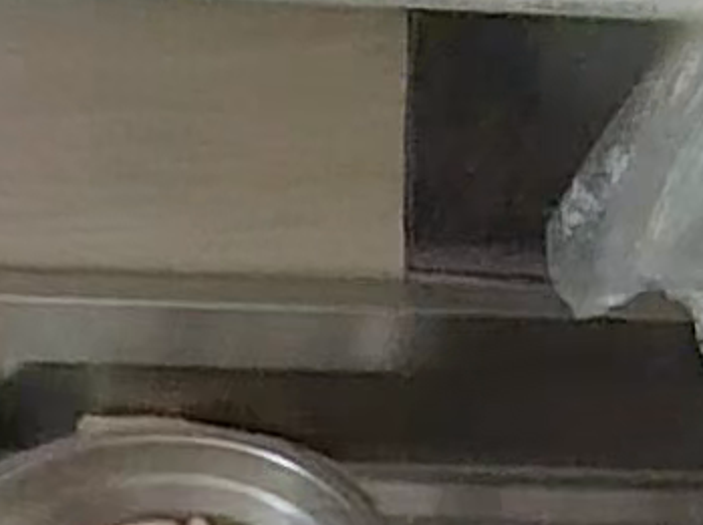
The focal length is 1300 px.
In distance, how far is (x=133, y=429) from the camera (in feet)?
2.479

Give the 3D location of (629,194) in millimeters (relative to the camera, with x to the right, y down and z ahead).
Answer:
(124, -30, 575)

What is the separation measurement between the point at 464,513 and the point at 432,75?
10.44 inches

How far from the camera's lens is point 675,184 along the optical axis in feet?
1.835

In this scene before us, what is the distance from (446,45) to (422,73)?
0.020 meters

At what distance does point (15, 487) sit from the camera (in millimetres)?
711

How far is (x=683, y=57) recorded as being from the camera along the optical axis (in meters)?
0.562

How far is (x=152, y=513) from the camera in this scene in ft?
2.443

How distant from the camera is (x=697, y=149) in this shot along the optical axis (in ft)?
1.814

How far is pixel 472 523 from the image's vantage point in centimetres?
76.3

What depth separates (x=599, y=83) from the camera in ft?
2.127

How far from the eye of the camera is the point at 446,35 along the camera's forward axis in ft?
2.148

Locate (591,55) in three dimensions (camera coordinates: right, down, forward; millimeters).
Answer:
(120, -104, 640)

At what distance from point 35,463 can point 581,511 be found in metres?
0.306

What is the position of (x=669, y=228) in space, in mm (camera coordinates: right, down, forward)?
(140, -15, 564)
